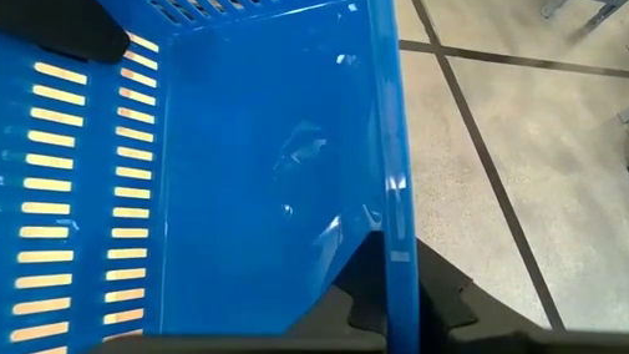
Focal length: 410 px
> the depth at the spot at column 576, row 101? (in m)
2.447 m.
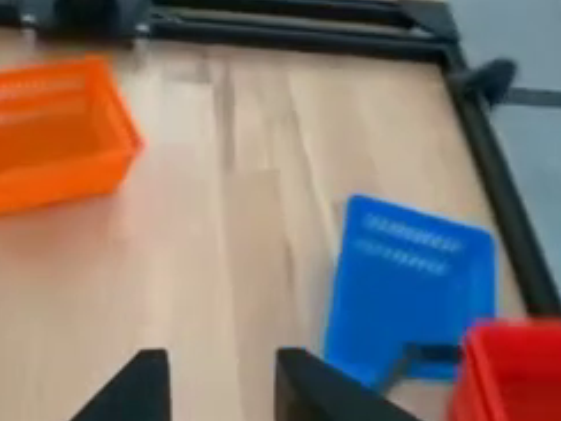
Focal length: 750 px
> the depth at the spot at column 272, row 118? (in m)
0.711 m.
